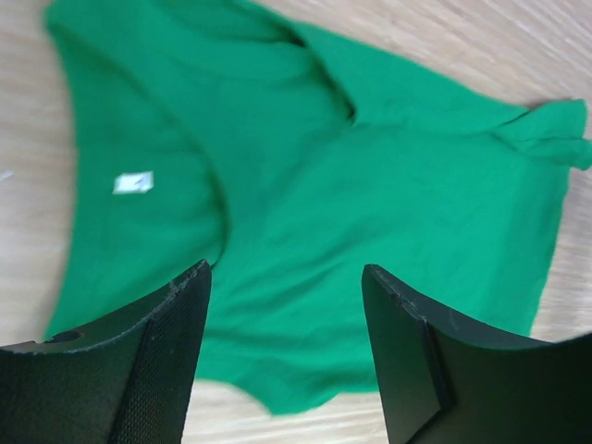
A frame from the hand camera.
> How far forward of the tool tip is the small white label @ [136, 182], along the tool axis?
About 7.8cm.
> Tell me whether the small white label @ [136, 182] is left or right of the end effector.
It's left for the small white label @ [136, 182].
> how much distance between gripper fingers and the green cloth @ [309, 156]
My estimate: 13.5cm.
